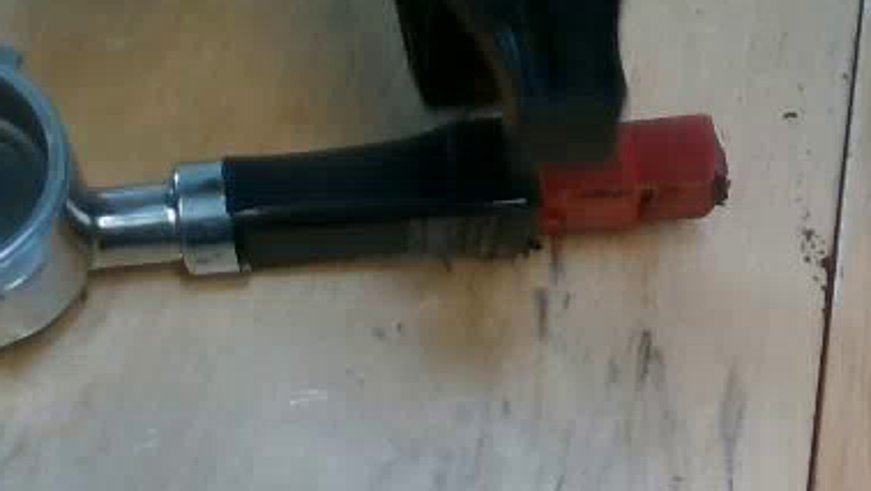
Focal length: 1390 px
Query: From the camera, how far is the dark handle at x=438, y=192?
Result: It's about 12.7 inches away.
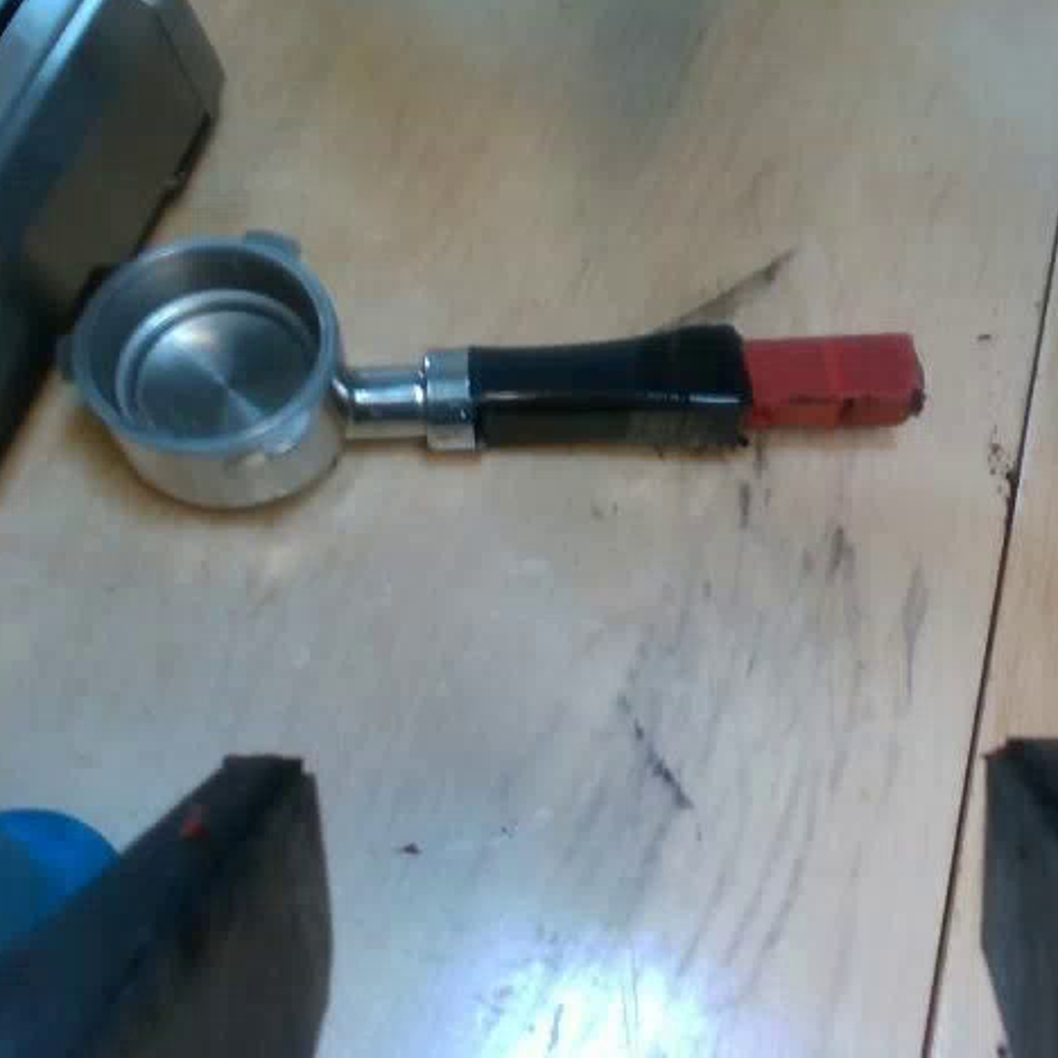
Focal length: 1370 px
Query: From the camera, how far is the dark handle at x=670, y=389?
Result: It's about 13.6 inches away.
